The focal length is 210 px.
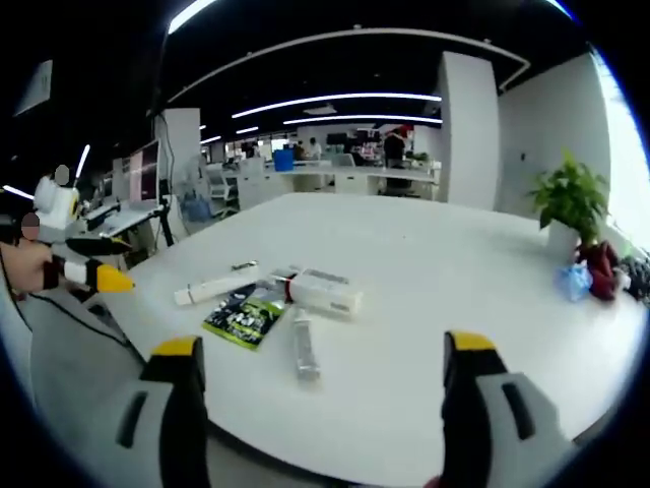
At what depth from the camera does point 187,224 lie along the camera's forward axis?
3279 millimetres

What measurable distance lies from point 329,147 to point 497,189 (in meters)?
4.375

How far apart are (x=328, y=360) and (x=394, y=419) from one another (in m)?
0.116

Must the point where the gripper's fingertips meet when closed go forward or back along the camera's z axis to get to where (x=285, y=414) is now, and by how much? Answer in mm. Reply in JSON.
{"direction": "forward", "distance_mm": 44}

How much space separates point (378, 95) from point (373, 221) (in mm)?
4848

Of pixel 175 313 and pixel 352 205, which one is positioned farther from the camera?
pixel 352 205

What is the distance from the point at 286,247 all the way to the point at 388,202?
0.649 metres

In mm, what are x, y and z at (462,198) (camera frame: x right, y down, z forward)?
(1793, -565, 2260)

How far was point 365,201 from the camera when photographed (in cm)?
102.8

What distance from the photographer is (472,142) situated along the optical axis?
190.6cm

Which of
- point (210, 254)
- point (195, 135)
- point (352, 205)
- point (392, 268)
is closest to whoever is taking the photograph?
point (392, 268)

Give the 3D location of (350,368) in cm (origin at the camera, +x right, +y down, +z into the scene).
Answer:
(3.5, 15.6, 22.9)

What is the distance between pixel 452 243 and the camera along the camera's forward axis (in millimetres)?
550

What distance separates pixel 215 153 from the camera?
521.3 centimetres

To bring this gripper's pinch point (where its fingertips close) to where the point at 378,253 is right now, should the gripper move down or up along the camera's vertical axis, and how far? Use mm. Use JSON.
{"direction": "up", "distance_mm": 29}

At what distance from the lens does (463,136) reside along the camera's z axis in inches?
75.78

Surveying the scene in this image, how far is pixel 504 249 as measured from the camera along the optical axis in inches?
19.19

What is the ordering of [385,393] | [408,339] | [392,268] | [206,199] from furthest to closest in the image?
[206,199]
[392,268]
[408,339]
[385,393]

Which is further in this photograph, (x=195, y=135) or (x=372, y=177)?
(x=195, y=135)

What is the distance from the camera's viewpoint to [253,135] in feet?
17.190

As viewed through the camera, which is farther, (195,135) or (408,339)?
(195,135)

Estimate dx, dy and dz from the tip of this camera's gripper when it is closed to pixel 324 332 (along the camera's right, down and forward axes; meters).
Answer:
(-0.009, 0.075, 0.162)

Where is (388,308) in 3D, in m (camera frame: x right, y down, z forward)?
(0.109, 0.109, 0.330)

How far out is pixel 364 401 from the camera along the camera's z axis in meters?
0.185

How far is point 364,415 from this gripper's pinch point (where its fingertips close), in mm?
137

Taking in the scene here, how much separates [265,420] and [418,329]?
9.56 inches

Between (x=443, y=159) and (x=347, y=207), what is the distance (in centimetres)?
235.3
